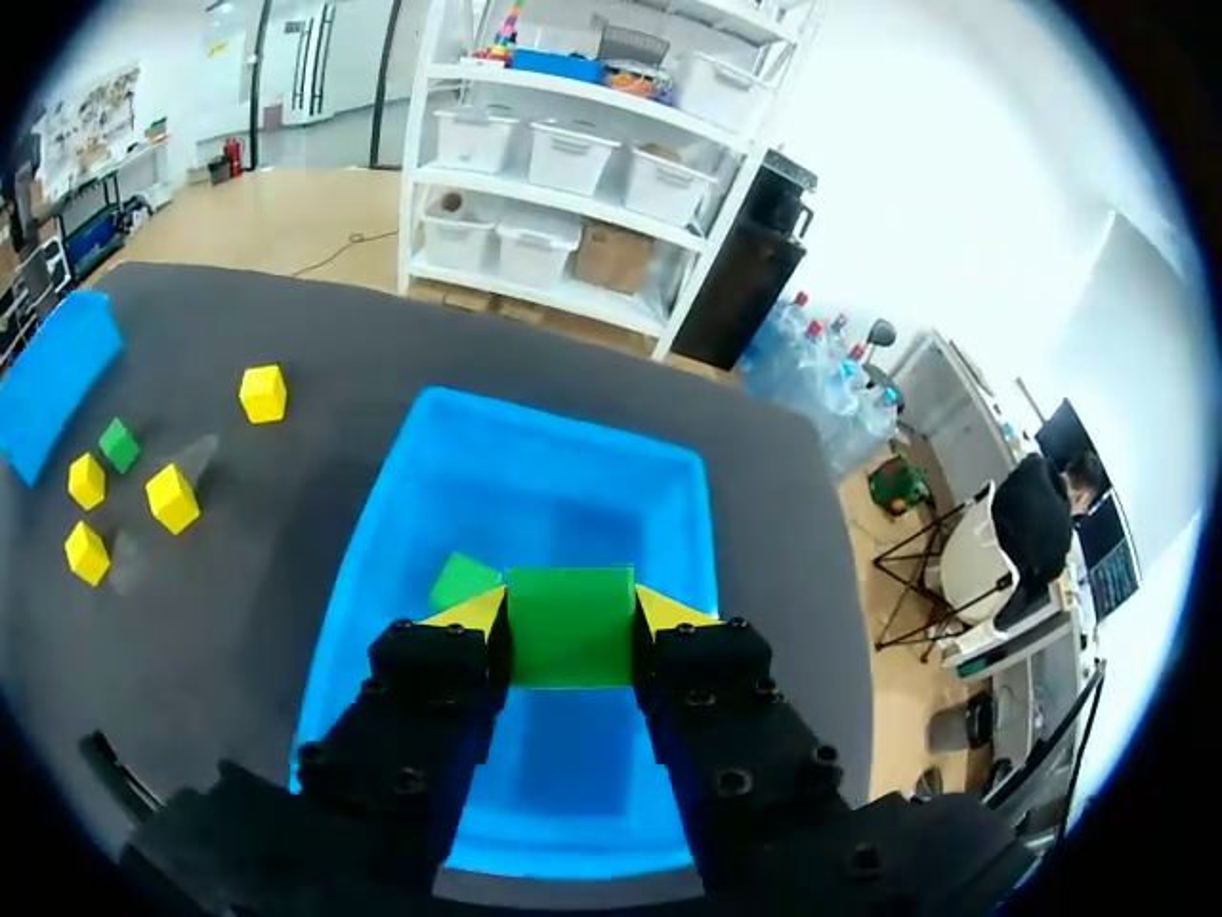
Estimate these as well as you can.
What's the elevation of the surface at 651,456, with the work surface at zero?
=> Its height is 6.9 cm.
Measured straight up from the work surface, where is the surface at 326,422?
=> It's 0.0 cm up.
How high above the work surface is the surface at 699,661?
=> It's 15.8 cm up.
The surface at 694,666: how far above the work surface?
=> Its height is 15.7 cm.
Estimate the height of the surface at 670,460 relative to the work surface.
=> Its height is 6.8 cm.
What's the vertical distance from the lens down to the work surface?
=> The camera is at 23.9 cm.
